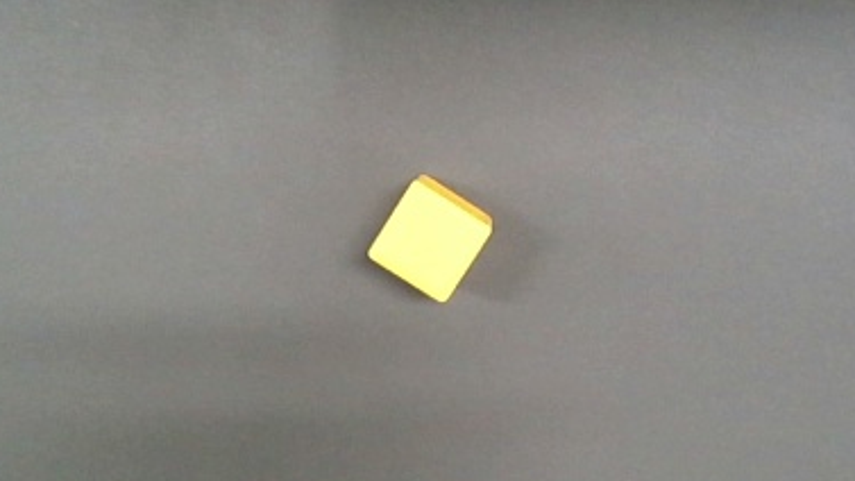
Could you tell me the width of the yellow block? 4.8 centimeters
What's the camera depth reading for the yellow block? 47.1 centimeters
